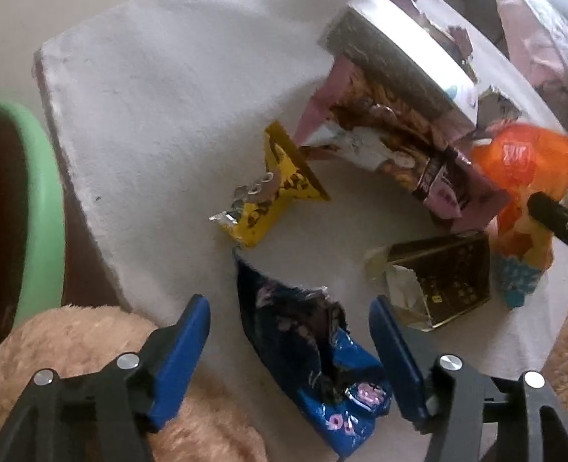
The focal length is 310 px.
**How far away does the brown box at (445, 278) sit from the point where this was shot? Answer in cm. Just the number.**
17.3

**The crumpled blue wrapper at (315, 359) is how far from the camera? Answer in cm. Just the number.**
12.4

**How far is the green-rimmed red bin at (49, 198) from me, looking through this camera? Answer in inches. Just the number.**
5.5

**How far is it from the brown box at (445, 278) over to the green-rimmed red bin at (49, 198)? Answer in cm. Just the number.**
24.4

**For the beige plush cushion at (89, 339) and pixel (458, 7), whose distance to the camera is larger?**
pixel (458, 7)

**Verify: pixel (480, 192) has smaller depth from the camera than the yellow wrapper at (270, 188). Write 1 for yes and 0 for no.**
0

